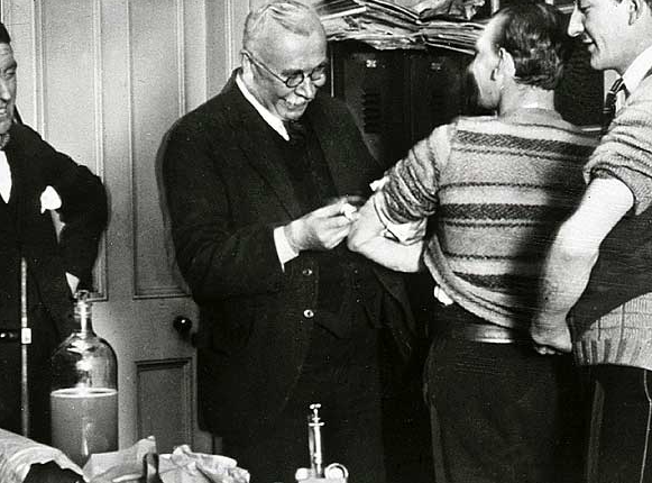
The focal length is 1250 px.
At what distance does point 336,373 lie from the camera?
3.75 m

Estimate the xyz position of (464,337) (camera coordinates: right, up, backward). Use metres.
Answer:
(0.35, -0.25, -3.20)

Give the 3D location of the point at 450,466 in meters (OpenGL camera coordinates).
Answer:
(0.32, -0.58, -3.22)

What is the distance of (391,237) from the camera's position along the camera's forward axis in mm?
3589

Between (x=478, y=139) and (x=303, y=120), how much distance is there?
2.87 feet

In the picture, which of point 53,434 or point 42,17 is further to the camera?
point 42,17

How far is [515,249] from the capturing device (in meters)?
3.06

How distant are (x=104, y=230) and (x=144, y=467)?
1.92 m

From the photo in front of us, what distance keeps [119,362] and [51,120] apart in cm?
79

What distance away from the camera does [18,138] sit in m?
3.72

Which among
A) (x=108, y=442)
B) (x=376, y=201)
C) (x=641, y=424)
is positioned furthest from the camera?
(x=376, y=201)

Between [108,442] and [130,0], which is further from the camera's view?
[130,0]

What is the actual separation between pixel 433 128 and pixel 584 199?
1159 millimetres

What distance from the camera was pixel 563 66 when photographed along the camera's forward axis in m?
3.08

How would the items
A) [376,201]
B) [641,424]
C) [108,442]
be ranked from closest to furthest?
[108,442]
[641,424]
[376,201]

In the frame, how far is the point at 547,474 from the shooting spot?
317cm

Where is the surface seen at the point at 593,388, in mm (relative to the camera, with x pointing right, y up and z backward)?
(652, -357, -3045)

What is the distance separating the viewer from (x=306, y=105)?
377cm

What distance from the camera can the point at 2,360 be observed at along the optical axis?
3.67 meters

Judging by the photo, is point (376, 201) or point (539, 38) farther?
point (376, 201)

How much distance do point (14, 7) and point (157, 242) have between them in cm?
90

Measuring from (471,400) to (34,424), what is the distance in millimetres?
1366

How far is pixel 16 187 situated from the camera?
3745mm
